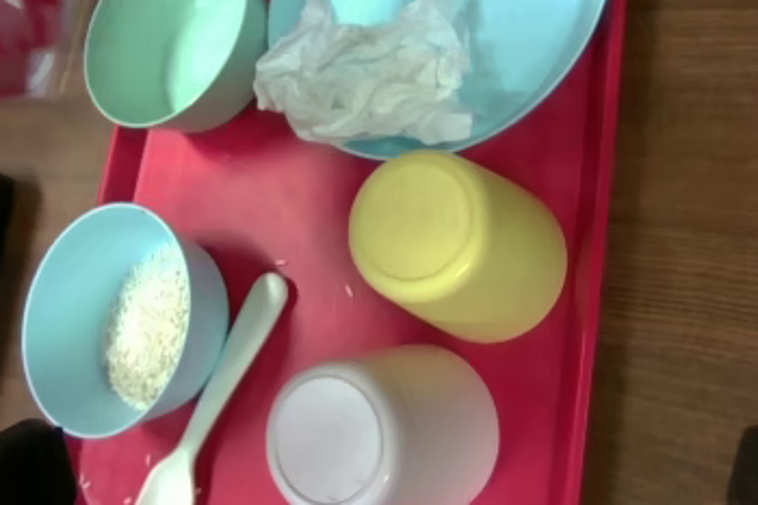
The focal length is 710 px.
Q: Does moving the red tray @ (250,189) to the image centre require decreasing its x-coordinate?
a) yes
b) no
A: b
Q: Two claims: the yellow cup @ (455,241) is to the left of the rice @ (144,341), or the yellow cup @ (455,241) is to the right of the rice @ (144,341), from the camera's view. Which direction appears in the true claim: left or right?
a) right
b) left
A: a
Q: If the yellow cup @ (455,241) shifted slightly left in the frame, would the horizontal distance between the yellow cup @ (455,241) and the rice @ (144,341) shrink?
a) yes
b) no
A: a
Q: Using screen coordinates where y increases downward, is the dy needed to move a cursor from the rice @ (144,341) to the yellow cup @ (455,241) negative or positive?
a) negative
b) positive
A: a
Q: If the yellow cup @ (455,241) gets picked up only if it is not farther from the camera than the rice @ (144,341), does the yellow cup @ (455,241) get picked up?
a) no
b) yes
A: b
